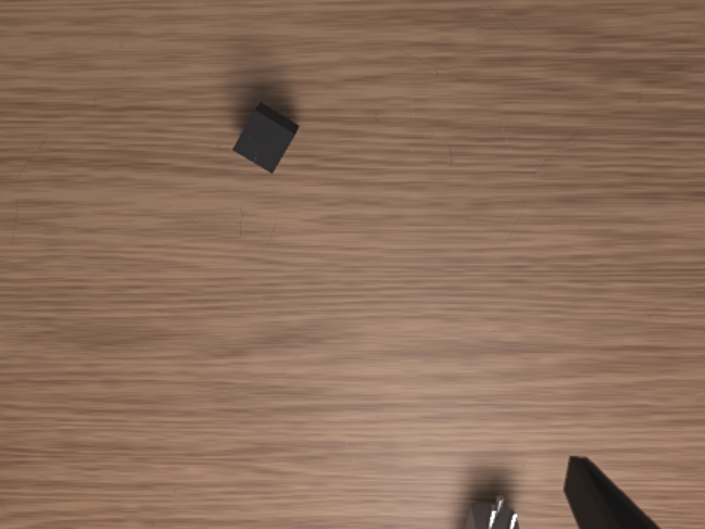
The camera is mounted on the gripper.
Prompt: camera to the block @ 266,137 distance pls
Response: Around 36.4cm

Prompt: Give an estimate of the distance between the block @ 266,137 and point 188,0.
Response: Around 7.7cm

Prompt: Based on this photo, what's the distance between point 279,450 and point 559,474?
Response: Around 17.5cm

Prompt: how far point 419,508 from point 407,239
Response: Around 18.4cm

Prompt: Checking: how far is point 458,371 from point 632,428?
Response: Around 11.2cm

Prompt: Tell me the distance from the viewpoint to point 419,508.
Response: Around 47.1cm

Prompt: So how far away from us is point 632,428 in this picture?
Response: Around 44.6cm

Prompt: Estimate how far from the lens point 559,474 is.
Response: Around 45.9cm

